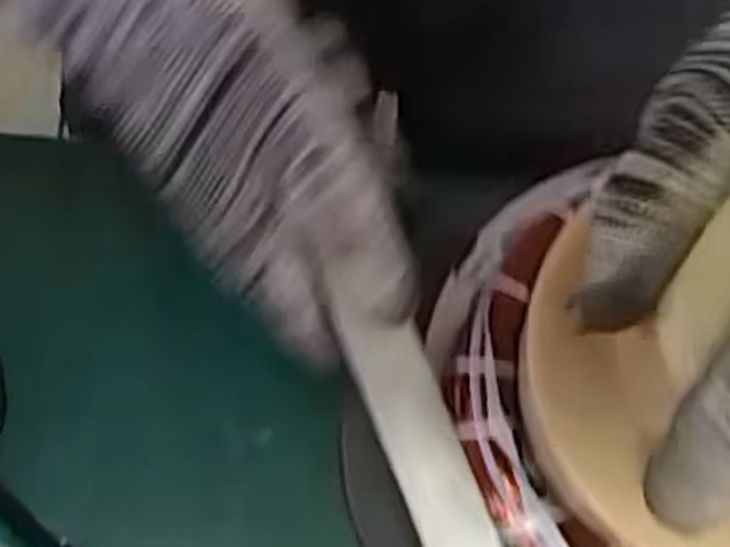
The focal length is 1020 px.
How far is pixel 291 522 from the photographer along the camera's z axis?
44.9 cm

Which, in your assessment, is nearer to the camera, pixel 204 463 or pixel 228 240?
pixel 228 240

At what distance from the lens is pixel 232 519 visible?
17.52 inches

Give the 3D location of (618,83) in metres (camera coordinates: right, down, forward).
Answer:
(0.113, -0.085, 0.467)

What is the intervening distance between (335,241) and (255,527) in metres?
0.207

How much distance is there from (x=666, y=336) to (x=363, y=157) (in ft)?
0.324

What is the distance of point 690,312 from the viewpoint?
0.222m

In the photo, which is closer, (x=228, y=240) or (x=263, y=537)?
(x=228, y=240)

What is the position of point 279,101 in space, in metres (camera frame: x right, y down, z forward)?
(-0.024, -0.046, 0.277)

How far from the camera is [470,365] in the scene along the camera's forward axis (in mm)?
292

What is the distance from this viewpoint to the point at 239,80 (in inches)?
10.86

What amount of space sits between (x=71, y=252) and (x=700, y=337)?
1.053 ft

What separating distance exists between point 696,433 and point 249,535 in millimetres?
280

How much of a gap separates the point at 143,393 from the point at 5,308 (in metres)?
0.076

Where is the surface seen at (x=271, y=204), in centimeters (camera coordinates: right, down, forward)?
(-2.6, -1.9, 28.1)

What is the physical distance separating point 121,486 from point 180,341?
0.227 feet

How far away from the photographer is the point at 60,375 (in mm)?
453

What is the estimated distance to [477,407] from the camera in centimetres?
28.8

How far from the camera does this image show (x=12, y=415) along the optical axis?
1.468ft

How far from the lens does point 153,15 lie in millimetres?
279
